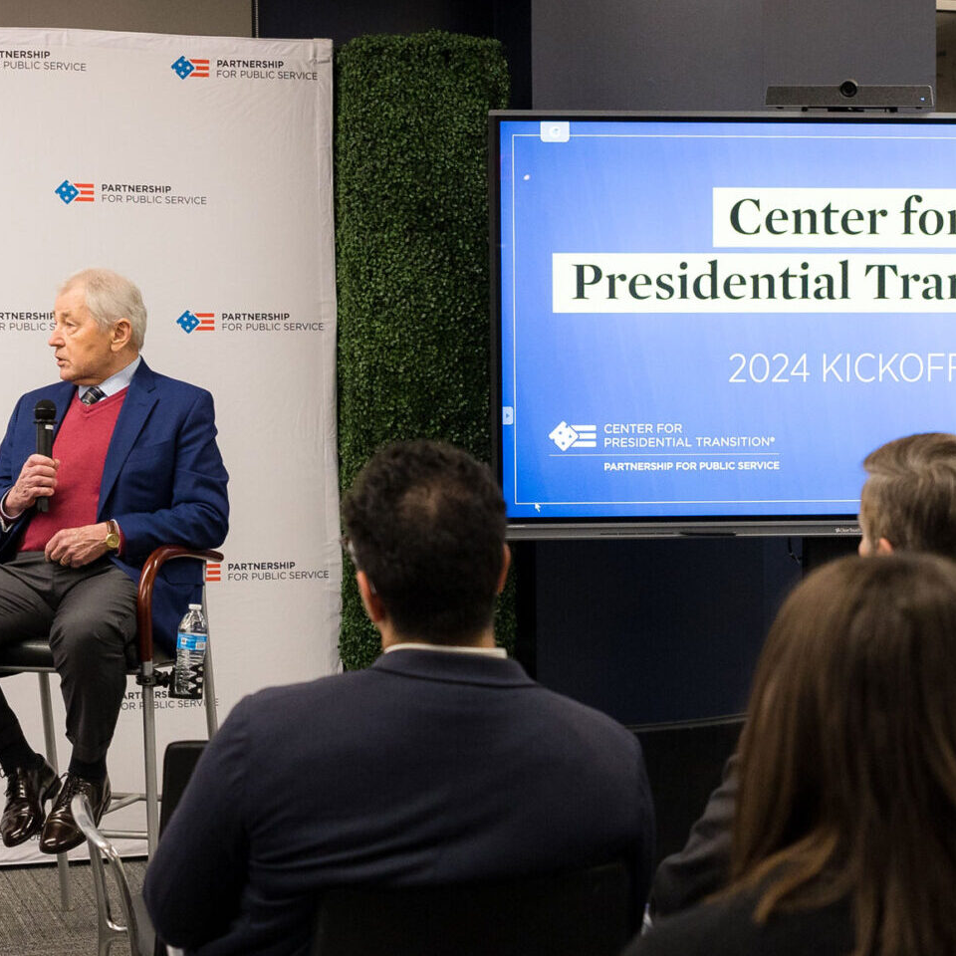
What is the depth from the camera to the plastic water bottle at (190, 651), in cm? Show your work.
Edges: (195, 603), (185, 699)
Physical span across the view ≈ 20.8 cm
Span in pixels = √((195 − 185)² + (699 − 603)²) = 97 px
Focal length ≈ 1800 px
Distance from the camera = focal length × physical span / span in pixels = 1800 × 20.8 / 97 = 386.0 cm
